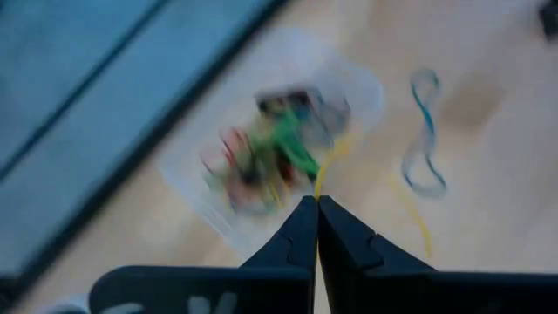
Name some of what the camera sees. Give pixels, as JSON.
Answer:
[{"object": "thin yellow rubber band", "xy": [425, 235]}]

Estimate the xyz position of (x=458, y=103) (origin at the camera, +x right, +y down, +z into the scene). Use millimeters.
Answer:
(198, -64, 314)

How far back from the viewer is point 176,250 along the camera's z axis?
1.078ft

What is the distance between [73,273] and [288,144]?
30.8cm

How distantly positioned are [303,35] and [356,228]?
0.348 meters

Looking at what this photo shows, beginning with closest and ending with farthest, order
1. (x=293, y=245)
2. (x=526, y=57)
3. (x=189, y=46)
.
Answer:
1. (x=293, y=245)
2. (x=526, y=57)
3. (x=189, y=46)

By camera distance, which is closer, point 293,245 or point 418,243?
point 293,245

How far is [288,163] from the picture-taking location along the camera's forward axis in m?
0.318

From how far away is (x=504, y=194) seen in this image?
0.926ft

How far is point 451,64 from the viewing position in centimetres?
32.7

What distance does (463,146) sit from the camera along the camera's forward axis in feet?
0.989

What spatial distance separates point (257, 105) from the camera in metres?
0.358

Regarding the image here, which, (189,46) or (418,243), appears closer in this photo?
(418,243)

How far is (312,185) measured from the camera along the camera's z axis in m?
0.316

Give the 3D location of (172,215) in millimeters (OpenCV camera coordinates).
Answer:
(-132, 67, 340)

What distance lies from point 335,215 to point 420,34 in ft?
1.133

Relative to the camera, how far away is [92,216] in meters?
0.360

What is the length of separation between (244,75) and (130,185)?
205 millimetres
